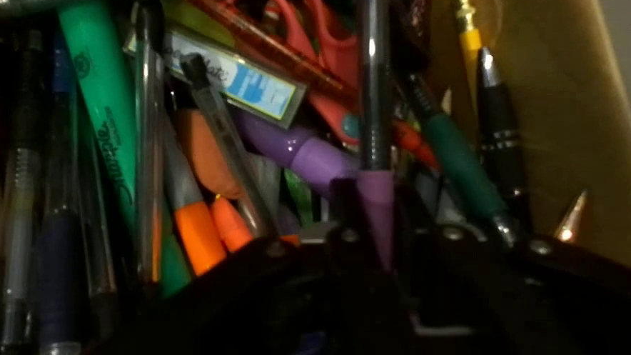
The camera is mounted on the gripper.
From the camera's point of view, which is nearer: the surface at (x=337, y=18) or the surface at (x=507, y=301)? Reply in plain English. The nearer one is the surface at (x=507, y=301).
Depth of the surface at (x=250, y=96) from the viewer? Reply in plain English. That's 0.181 m.
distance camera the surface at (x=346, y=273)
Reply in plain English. It's roughly 0.107 m from the lens.
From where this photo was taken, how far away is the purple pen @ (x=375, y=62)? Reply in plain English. Close to 0.157 m.
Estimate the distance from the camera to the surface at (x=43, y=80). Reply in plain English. It's about 0.172 m away.
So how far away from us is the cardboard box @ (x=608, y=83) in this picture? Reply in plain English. It's roughly 0.160 m from the lens.
